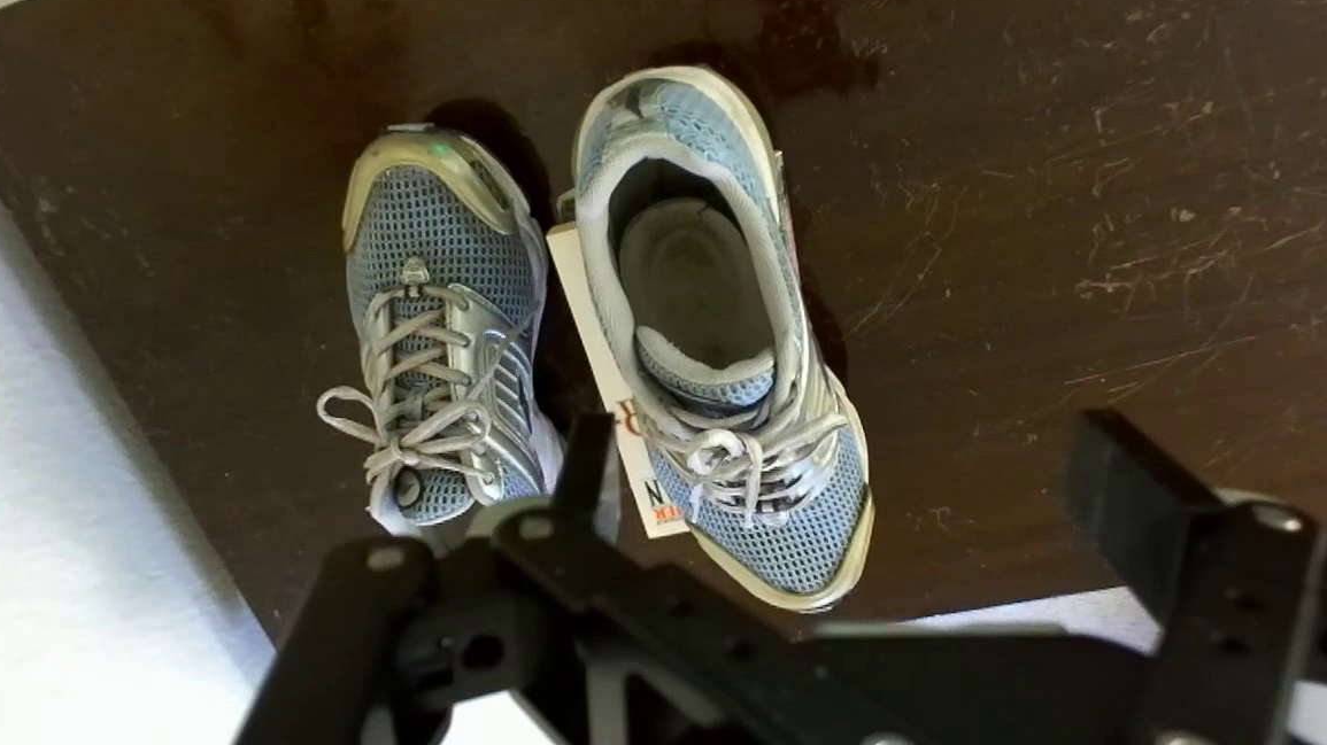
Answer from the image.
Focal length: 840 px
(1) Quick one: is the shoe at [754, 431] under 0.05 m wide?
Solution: Nope
